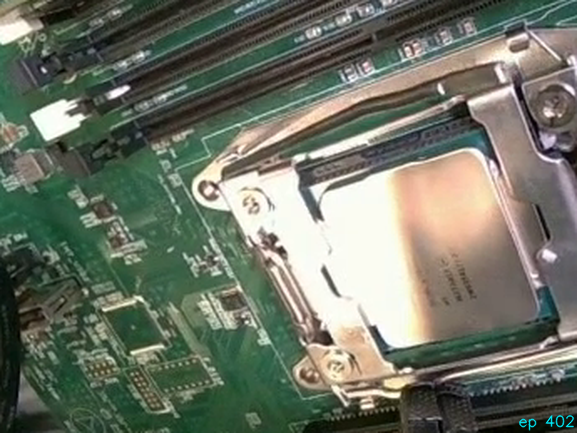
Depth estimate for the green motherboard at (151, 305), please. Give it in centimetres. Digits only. 18.6
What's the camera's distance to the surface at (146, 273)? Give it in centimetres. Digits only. 18.2
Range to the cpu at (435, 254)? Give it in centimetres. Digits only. 13.8
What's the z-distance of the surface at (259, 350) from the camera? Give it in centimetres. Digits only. 18.0
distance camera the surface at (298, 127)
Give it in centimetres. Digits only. 14.4
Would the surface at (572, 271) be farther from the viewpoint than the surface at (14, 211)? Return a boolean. false
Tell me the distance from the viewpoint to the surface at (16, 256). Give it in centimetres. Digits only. 19.4
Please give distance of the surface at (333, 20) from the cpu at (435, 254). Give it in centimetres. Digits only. 5.3
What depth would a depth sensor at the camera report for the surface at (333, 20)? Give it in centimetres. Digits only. 13.0
